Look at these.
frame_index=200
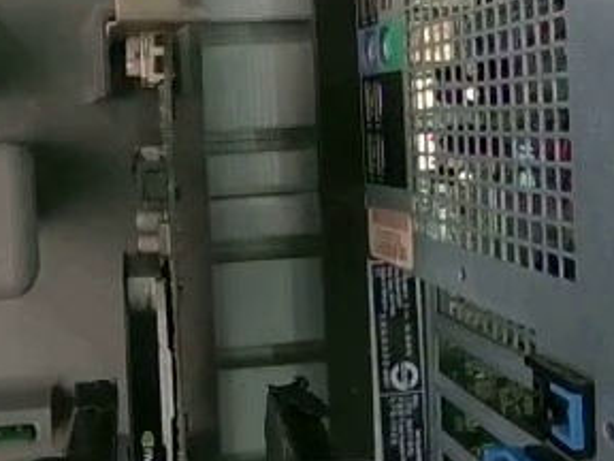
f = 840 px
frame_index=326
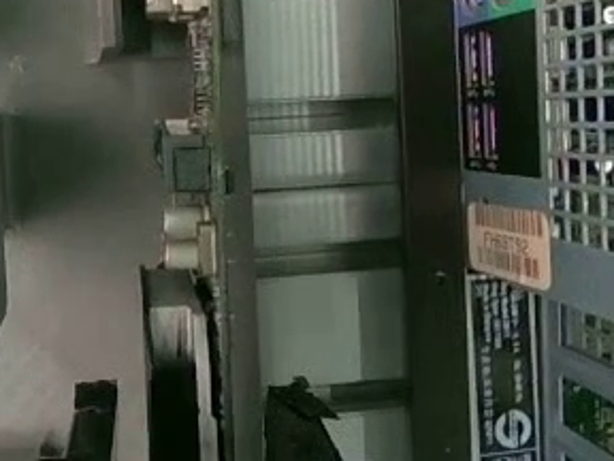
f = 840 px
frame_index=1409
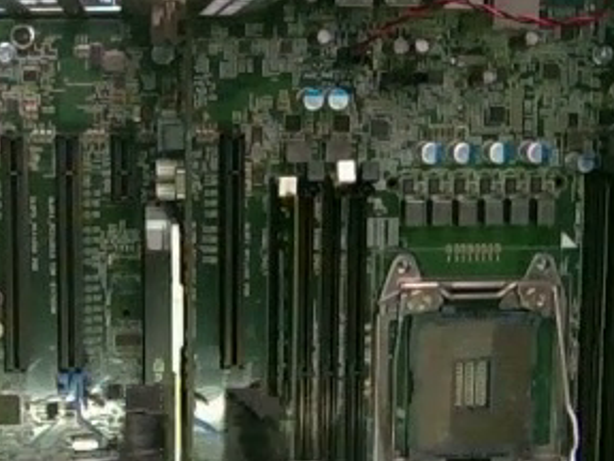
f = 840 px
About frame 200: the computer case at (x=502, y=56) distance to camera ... 20 centimetres.
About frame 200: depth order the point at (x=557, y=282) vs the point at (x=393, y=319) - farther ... The point at (x=393, y=319).
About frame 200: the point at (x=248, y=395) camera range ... 32 centimetres.
